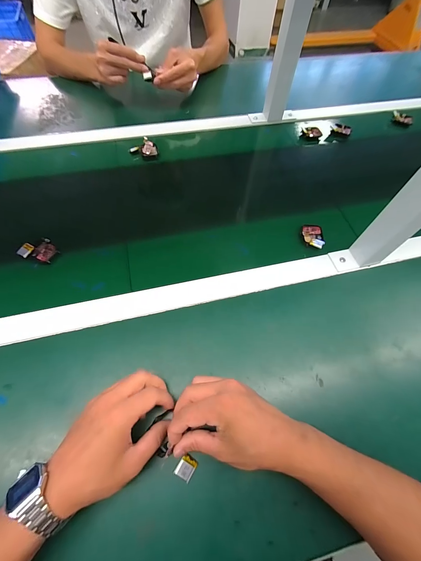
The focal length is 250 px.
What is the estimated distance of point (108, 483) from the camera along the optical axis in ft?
0.727

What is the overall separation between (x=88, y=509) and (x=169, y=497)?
0.263 ft

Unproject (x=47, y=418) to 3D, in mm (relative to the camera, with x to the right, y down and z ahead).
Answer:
(-198, 167, 300)

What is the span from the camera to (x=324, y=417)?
0.309 metres

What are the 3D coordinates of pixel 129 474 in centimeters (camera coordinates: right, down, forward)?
(-7.7, 18.4, 23.5)

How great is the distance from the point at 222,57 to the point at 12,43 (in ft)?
6.224

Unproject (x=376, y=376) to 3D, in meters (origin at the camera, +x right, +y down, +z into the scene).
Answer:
(0.219, 0.127, 0.328)

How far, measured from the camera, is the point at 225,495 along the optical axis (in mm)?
269

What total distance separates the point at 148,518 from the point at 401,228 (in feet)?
1.494

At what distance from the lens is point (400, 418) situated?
0.999ft

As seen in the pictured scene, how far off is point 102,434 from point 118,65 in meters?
0.704

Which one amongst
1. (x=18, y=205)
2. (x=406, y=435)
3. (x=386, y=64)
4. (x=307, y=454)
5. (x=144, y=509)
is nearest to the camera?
(x=307, y=454)

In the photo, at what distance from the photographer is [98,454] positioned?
0.727 ft

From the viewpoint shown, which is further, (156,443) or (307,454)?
(156,443)

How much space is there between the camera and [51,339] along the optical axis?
13.06 inches

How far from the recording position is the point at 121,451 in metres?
0.231

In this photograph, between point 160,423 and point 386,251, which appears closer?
point 160,423

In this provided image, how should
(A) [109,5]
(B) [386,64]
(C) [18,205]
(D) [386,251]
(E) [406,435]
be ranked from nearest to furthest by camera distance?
(E) [406,435], (D) [386,251], (C) [18,205], (A) [109,5], (B) [386,64]

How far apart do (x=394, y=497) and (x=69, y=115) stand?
0.851 metres

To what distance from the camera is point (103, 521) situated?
0.815 ft

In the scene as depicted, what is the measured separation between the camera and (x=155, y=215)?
2.804ft

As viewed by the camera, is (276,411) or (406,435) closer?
(276,411)

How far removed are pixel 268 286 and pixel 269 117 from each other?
457 millimetres
